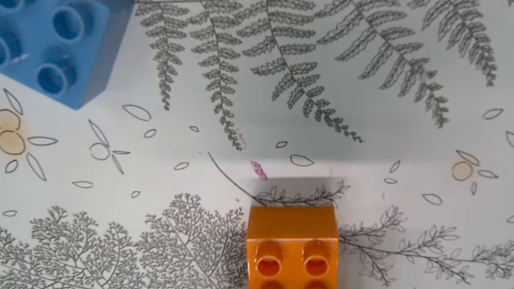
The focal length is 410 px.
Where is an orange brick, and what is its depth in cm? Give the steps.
Pixel: (291, 232)
Opposite edges: (247, 252), (338, 252)
Size in the image = 338 - 247 = 91 px
Physical size ≈ 3.0 cm
Depth = focal length × physical size / size in the image = 410 × 3.0 / 91 = 13.5 cm
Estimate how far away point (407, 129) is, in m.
0.144
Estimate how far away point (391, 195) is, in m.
0.154
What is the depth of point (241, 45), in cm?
13.4
